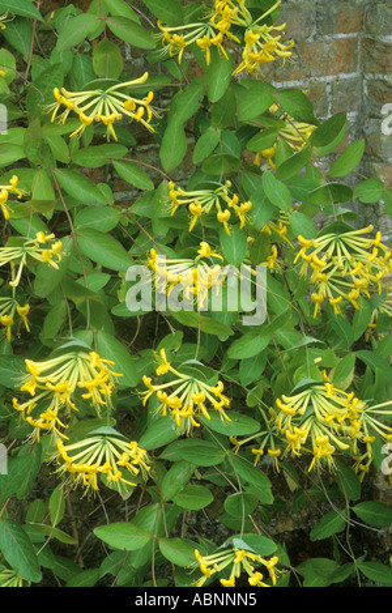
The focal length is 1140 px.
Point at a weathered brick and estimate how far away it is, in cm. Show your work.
Location: (328, 56)
Edge pixels: (301, 60), (357, 54)
Size in pixels = √((357 - 301)² + (60 - 54)²) = 56 px
True size ≈ 9.6 cm
Depth = focal length × true size / size in pixels = 1140 × 9.6 / 56 = 195.4 cm
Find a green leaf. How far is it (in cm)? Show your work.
Location: (201, 323)
Edge pixels: (170, 313), (233, 332)
Size in pixels = √((233 - 170)² + (332 - 313)²) = 66 px
True size ≈ 8.7 cm
Depth = focal length × true size / size in pixels = 1140 × 8.7 / 66 = 150.3 cm
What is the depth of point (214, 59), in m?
1.586
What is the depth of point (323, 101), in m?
1.954
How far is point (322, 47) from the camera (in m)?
1.928
